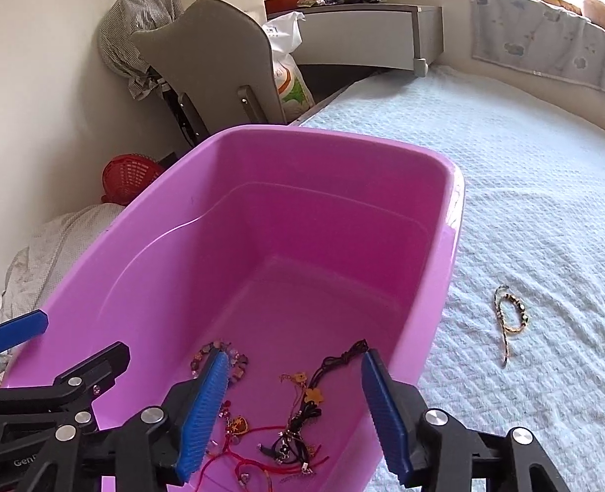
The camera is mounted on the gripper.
Is point (x=439, y=264) or point (x=176, y=168) the nearer one?
Answer: point (x=439, y=264)
camera to point (x=347, y=53) distance pls
Answer: approx. 78.3 cm
What is the direct line distance between point (x=176, y=168) and point (x=313, y=146)?
Answer: approx. 13.2 cm
Which has the lower depth value, point (x=78, y=386) or point (x=313, y=146)?
Answer: point (x=78, y=386)
